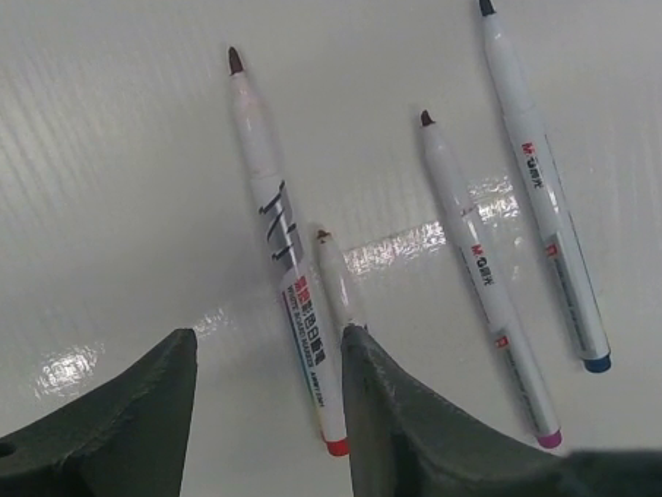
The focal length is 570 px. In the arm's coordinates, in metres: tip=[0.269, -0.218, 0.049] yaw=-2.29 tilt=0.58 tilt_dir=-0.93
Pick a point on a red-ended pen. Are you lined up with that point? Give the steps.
Red-ended pen: pixel (287, 253)
Spot straight below the gripper: (258, 296)
Offset right in the image ~ 0.009 m
Offset up in the image ~ 0.014 m
Image right, in the arm's axes = (cos(yaw), sin(yaw)) = (cos(-2.29), sin(-2.29)) = (-0.659, -0.752)
Image up, in the arm's axes = (-sin(yaw), cos(yaw)) = (0.752, -0.659)
Move = offset right * image right + offset up * image up = 0.009 * (-0.659, -0.752) + 0.014 * (0.752, -0.659) = (0.005, -0.016) m
Goal = tip + move = (0.269, -0.218) + (0.005, -0.016) = (0.274, -0.234) m
Length of the move = sqrt(0.005**2 + (-0.016)**2) = 0.017 m
Lined up (within 0.02 m)? 0.017 < 0.02, so yes
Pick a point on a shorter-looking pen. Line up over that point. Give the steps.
Shorter-looking pen: pixel (336, 278)
Spot straight below the gripper: (258, 296)
Offset right in the image ~ 0.024 m
Offset up in the image ~ 0.005 m
Image right, in the arm's axes = (cos(yaw), sin(yaw)) = (cos(-2.29), sin(-2.29)) = (-0.659, -0.752)
Image up, in the arm's axes = (-sin(yaw), cos(yaw)) = (0.752, -0.659)
Move = offset right * image right + offset up * image up = 0.024 * (-0.659, -0.752) + 0.005 * (0.752, -0.659) = (-0.012, -0.021) m
Goal = tip + move = (0.269, -0.218) + (-0.012, -0.021) = (0.257, -0.239) m
Length of the move = sqrt((-0.012)**2 + (-0.021)**2) = 0.024 m
Already lined up (within 0.02 m)? 0.024 >= 0.02, so no
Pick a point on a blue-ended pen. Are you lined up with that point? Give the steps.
Blue-ended pen: pixel (541, 181)
Spot straight below the gripper: (258, 296)
Offset right in the image ~ 0.087 m
Offset up in the image ~ 0.036 m
Image right, in the arm's axes = (cos(yaw), sin(yaw)) = (cos(-2.29), sin(-2.29)) = (-0.659, -0.752)
Image up, in the arm's axes = (-sin(yaw), cos(yaw)) = (0.752, -0.659)
Move = offset right * image right + offset up * image up = 0.087 * (-0.659, -0.752) + 0.036 * (0.752, -0.659) = (-0.030, -0.089) m
Goal = tip + move = (0.269, -0.218) + (-0.030, -0.089) = (0.239, -0.307) m
Length of the move = sqrt((-0.030)**2 + (-0.089)**2) = 0.094 m
Lined up (within 0.02 m)? 0.094 >= 0.02, so no
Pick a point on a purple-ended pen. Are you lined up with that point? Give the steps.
Purple-ended pen: pixel (485, 278)
Spot straight below the gripper: (258, 296)
Offset right in the image ~ 0.073 m
Offset up in the image ~ 0.005 m
Image right, in the arm's axes = (cos(yaw), sin(yaw)) = (cos(-2.29), sin(-2.29)) = (-0.659, -0.752)
Image up, in the arm's axes = (-sin(yaw), cos(yaw)) = (0.752, -0.659)
Move = offset right * image right + offset up * image up = 0.073 * (-0.659, -0.752) + 0.005 * (0.752, -0.659) = (-0.044, -0.058) m
Goal = tip + move = (0.269, -0.218) + (-0.044, -0.058) = (0.225, -0.276) m
Length of the move = sqrt((-0.044)**2 + (-0.058)**2) = 0.073 m
Lined up (within 0.02 m)? 0.073 >= 0.02, so no
